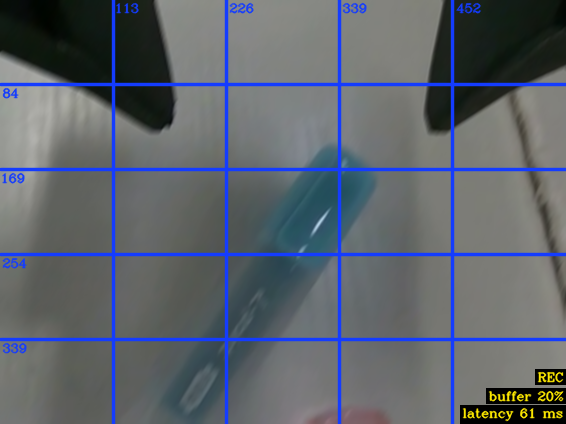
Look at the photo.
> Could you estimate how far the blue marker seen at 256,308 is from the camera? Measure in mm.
Roughly 159 mm.
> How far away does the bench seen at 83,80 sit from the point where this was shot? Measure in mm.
Roughly 103 mm.
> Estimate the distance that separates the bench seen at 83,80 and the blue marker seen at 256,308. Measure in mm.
Roughly 83 mm.
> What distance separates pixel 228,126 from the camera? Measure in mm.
Roughly 181 mm.
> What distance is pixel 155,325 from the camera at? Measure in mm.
Roughly 157 mm.
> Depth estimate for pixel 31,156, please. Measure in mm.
Roughly 161 mm.
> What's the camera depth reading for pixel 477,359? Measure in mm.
Roughly 182 mm.
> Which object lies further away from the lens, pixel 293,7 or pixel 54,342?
Pixel 293,7.
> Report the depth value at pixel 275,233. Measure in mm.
Roughly 161 mm.
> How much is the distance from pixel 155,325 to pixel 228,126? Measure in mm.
Roughly 69 mm.
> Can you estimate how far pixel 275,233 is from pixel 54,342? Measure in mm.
Roughly 69 mm.
